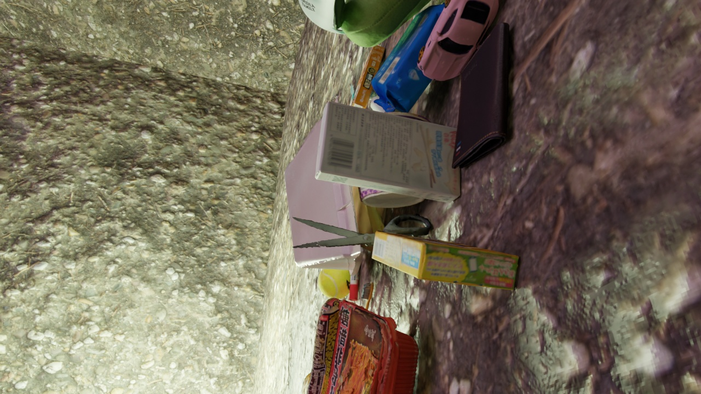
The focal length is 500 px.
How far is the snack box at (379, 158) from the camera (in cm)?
54.8
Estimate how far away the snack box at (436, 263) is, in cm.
46.9
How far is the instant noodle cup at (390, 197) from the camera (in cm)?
64.1
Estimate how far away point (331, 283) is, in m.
0.877
